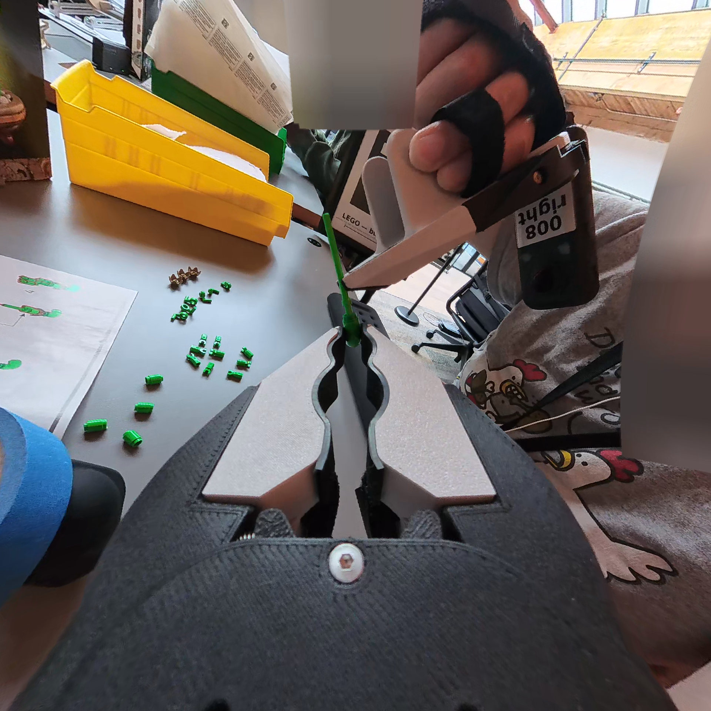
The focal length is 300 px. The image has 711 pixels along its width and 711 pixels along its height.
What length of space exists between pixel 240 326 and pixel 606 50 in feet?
22.441

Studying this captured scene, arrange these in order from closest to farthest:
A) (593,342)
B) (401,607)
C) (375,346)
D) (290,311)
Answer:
(401,607) → (375,346) → (593,342) → (290,311)

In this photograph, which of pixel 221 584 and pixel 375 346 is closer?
pixel 221 584

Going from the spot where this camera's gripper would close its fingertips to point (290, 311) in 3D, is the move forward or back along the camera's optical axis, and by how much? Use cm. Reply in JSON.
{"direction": "forward", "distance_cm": 27.6}

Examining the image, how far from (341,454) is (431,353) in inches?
81.55

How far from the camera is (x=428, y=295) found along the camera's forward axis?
3341 millimetres

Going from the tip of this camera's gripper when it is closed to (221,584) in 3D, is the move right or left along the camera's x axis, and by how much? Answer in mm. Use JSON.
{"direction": "left", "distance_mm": 21}

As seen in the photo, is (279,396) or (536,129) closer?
(279,396)

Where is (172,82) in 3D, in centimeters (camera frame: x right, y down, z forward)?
(-38.0, -56.7, 61.8)

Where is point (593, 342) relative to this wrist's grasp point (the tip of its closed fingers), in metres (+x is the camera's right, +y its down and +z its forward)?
(0.234, 0.001, 0.140)

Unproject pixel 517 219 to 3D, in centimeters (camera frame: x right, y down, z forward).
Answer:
(11.8, -9.9, 21.7)

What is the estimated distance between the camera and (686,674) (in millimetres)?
230

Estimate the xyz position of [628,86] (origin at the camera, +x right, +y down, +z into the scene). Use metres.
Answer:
(3.613, -3.554, 3.946)

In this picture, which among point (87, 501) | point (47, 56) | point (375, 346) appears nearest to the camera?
point (375, 346)

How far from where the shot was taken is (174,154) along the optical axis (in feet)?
1.294

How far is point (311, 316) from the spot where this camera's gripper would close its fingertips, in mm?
307

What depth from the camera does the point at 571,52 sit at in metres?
4.515

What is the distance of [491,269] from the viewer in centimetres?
37.4

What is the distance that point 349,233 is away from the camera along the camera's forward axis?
705 mm

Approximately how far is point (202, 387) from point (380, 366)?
0.726ft

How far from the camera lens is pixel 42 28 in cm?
60.9

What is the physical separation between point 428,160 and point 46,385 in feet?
0.910

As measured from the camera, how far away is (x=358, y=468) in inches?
11.42

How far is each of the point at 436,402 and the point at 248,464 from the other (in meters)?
0.054

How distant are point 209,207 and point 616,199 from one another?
526 mm

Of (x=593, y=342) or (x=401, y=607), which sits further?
(x=593, y=342)

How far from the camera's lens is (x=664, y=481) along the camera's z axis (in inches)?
9.31
